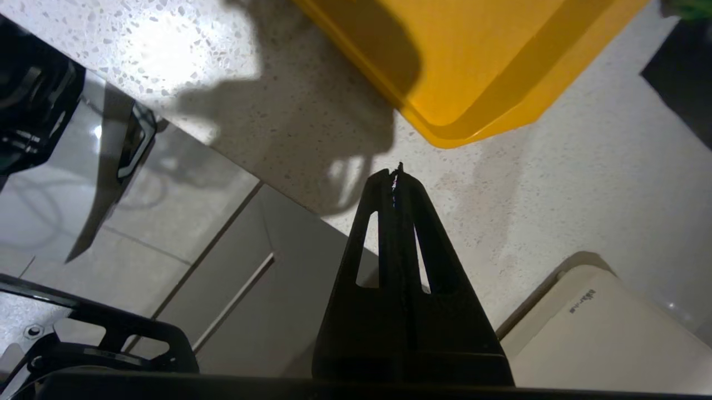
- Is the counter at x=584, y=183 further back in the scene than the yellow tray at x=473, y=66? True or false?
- True
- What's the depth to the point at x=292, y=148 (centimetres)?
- Around 25.0 centimetres
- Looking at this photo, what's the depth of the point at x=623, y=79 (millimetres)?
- Around 328 millimetres
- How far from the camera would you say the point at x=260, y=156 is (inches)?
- Around 9.6 inches
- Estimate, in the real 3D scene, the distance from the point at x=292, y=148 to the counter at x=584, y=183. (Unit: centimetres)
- Around 30.7 centimetres
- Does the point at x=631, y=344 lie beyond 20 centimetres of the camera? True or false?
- True
